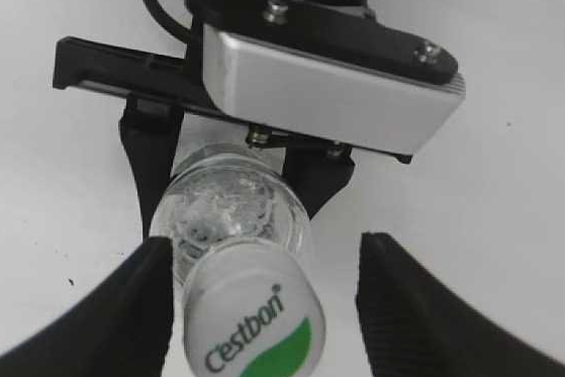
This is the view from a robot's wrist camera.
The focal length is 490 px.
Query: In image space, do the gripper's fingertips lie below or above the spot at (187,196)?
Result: Below.
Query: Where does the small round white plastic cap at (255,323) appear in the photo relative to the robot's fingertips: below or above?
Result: Below.
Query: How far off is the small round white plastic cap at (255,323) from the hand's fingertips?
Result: ~0.5 in.
